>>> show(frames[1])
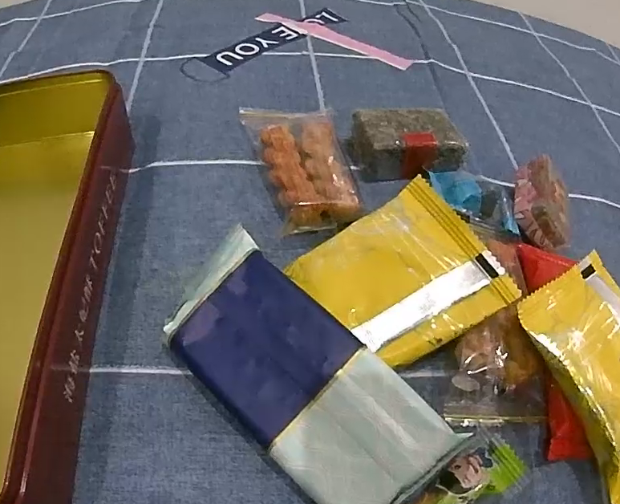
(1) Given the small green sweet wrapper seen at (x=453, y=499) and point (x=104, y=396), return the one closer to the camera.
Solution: Should be the small green sweet wrapper seen at (x=453, y=499).
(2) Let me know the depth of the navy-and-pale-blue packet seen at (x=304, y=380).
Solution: Roughly 175 mm.
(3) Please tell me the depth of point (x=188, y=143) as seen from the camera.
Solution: The depth is 284 mm.
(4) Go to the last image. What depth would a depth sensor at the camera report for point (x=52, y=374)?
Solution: Maybe 151 mm.
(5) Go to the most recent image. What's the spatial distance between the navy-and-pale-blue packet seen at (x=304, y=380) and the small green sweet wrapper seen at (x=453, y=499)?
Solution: roughly 72 mm
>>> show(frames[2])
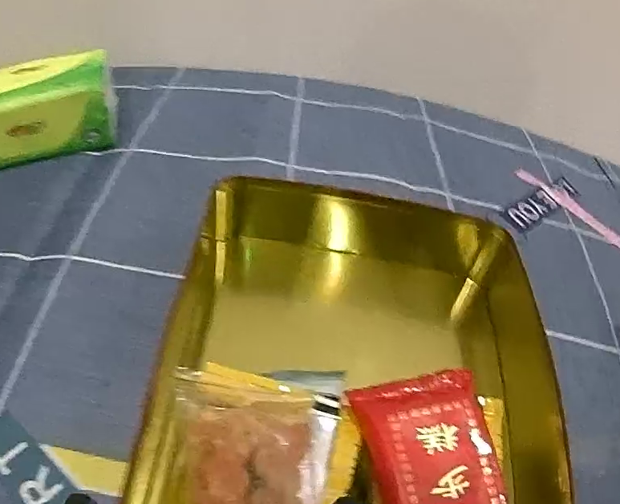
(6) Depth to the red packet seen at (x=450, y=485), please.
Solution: The depth is 175 mm.
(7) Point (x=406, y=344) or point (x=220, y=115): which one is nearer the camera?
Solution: Point (x=406, y=344) is closest.
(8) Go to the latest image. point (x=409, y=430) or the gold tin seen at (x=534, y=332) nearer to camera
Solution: Point (x=409, y=430) is closer.
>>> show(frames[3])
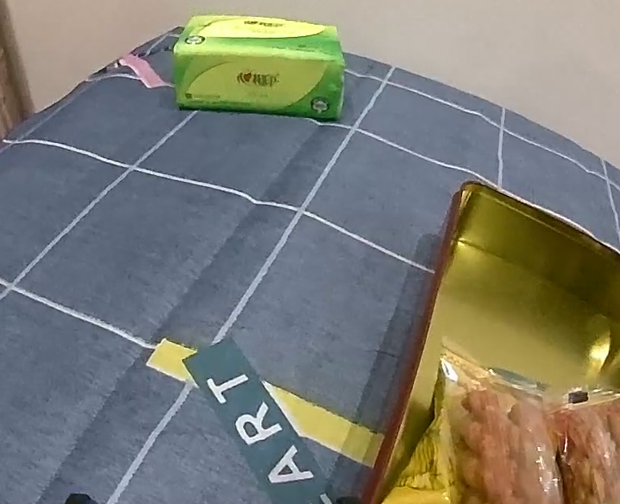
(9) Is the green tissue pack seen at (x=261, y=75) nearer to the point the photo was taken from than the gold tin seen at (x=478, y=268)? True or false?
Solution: False
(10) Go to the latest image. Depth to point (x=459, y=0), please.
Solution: The camera is 461 mm from point (x=459, y=0).
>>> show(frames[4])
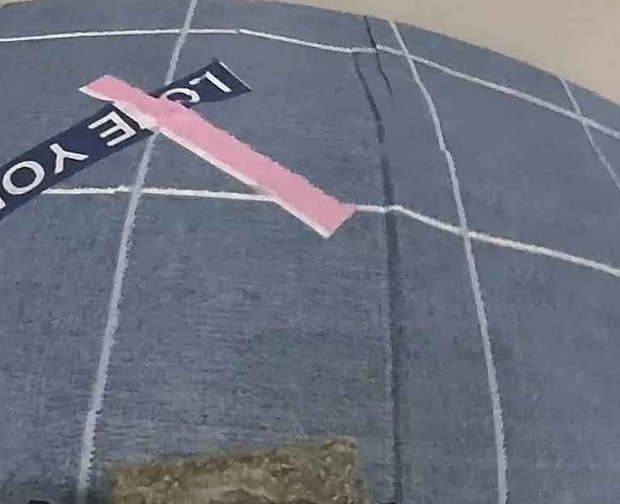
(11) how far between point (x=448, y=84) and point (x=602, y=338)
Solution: Best guess: 150 mm.
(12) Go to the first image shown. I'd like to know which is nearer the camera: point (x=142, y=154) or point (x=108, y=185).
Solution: It's point (x=108, y=185).
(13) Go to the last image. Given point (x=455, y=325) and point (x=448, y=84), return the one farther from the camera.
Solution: Point (x=448, y=84) is further away.
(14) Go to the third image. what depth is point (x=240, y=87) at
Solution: Its depth is about 385 mm.
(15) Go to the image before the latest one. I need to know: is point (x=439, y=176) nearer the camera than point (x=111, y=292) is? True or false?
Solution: False
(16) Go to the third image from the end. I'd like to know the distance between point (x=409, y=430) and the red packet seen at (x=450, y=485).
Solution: roughly 29 mm
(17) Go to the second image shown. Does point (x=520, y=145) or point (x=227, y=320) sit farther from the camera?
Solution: Point (x=520, y=145) is the more distant one.
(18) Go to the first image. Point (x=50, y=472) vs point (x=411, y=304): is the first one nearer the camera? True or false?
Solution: True
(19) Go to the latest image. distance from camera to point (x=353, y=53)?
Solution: Looks like 252 mm.
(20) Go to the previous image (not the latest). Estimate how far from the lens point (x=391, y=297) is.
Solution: Approximately 275 mm.
